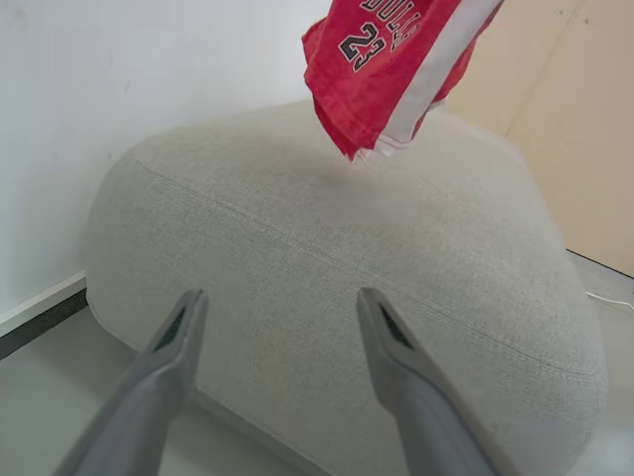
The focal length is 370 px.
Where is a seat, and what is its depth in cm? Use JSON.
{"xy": [317, 232], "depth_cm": 34.3}
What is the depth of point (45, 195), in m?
0.47
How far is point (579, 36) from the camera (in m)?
1.17
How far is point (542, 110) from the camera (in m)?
1.30
